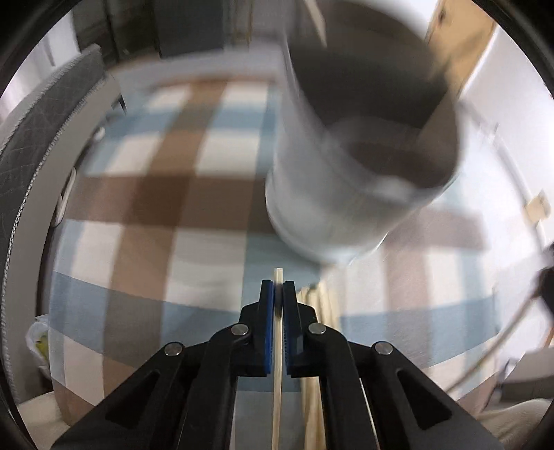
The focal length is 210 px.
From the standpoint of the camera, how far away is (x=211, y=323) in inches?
5.91

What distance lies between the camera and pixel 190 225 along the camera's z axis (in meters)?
0.18

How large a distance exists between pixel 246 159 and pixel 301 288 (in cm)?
14.1

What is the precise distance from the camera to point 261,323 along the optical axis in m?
0.08

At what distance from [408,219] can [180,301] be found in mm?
241

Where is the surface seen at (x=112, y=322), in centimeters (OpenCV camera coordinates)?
(-14.6, 7.7, 13.7)

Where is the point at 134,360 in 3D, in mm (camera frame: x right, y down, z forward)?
(-120, 105, 128)

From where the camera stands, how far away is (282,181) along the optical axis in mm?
121

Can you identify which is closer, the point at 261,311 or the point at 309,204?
the point at 261,311

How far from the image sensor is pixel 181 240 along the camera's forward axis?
173 millimetres

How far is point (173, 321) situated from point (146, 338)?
0.099 ft

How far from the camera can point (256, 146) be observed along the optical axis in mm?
221

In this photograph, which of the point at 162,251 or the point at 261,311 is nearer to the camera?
the point at 261,311

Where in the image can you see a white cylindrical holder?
(332,193)

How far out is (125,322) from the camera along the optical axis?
13.9 centimetres

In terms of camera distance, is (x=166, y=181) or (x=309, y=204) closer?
(x=309, y=204)

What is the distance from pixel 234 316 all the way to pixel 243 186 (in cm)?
11.9

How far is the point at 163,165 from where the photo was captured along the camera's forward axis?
0.20 meters

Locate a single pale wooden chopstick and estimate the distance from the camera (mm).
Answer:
(278, 363), 115 mm
